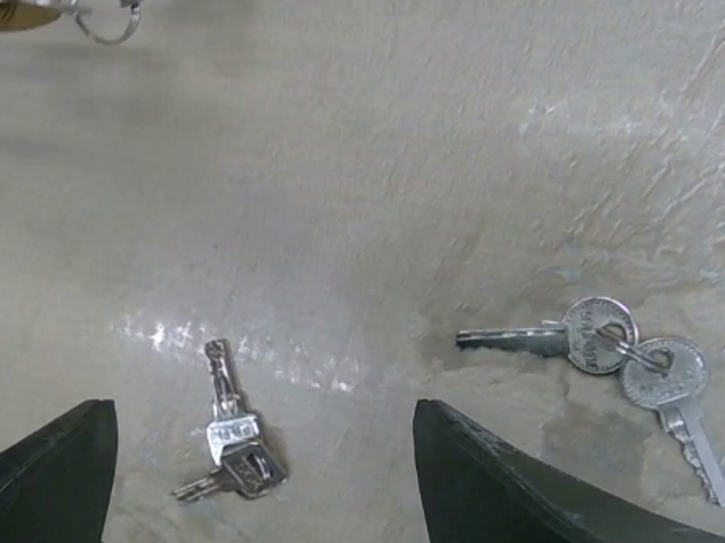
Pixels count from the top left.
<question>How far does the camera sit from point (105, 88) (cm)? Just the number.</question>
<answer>22.1</answer>
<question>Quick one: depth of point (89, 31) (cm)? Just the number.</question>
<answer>22.1</answer>
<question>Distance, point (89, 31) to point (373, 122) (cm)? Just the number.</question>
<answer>10.0</answer>
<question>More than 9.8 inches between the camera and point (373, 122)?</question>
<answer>No</answer>
